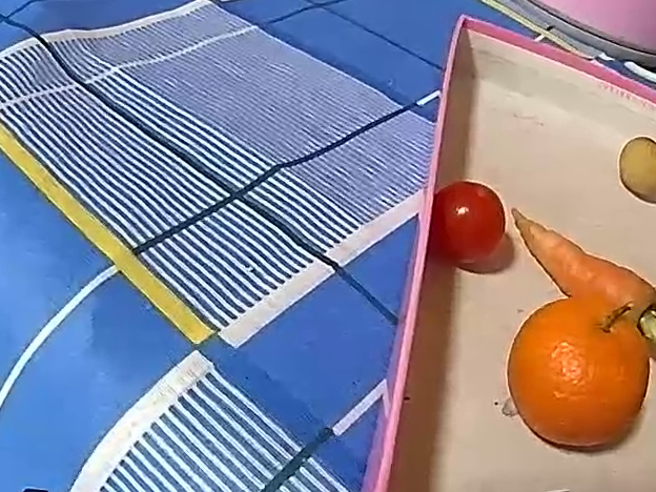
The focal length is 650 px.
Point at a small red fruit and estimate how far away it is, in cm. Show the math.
Position in the image: (467, 226)
Opposite edges: (468, 181), (468, 264)
Size in the image = 264 - 181 = 83 px
Actual size ≈ 2.5 cm
Depth = focal length × actual size / size in the image = 650 × 2.5 / 83 = 19.6 cm
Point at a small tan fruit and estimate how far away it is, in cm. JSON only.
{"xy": [648, 164], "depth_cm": 24.0}
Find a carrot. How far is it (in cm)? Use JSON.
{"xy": [577, 273], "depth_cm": 19.2}
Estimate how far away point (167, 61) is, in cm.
26.2
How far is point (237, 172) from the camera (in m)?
0.214
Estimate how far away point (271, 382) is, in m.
0.164
